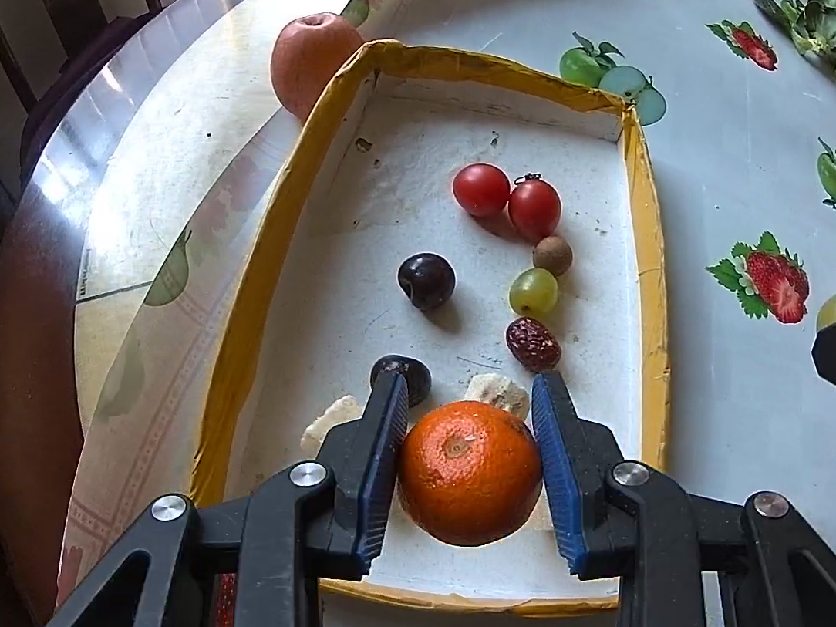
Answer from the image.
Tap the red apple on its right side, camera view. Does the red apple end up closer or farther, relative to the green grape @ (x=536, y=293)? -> Farther
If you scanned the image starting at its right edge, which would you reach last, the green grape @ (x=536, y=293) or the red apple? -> The red apple
